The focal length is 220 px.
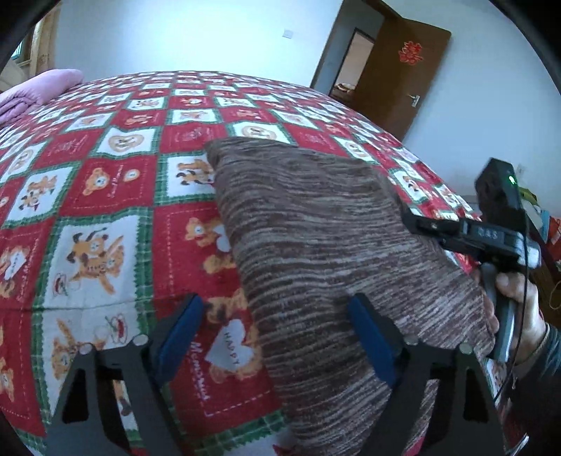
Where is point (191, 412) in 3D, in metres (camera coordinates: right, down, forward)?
(-0.040, 0.085, 0.073)

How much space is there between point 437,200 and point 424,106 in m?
2.127

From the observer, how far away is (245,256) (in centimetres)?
10.9

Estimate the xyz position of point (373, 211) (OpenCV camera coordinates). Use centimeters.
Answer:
(8.8, -2.4, 17.5)

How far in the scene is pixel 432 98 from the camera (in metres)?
1.387

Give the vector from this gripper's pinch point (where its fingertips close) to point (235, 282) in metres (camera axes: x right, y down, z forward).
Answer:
(-0.024, -0.007, 0.002)

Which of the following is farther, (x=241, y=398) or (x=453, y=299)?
(x=453, y=299)

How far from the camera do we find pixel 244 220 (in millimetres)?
119

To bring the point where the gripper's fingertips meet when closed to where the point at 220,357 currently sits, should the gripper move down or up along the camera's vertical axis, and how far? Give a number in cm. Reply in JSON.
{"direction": "down", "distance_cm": 2.8}

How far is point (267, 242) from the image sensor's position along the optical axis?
111mm

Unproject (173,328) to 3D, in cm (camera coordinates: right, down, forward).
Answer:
(-4.1, 3.7, 7.5)

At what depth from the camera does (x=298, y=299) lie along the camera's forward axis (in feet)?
0.318

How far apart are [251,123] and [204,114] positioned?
9.1 centimetres

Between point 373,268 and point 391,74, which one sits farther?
point 391,74

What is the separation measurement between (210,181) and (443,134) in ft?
7.727

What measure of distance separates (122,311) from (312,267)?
111 millimetres

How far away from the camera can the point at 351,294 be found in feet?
0.368

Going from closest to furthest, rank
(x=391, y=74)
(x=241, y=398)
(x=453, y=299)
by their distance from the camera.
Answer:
(x=241, y=398), (x=453, y=299), (x=391, y=74)

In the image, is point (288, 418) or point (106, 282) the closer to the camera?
point (288, 418)

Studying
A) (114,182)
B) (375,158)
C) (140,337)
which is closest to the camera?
(140,337)

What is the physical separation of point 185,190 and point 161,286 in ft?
0.317

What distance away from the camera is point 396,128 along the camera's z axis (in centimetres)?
187.6

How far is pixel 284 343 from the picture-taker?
8.9 centimetres

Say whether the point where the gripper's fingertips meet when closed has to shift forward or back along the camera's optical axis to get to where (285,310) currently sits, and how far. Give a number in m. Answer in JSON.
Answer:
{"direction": "back", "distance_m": 0.036}

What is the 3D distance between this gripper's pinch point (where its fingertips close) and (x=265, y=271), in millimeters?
35

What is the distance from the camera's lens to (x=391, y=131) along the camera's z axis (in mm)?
1947

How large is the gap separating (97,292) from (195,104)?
1.313ft
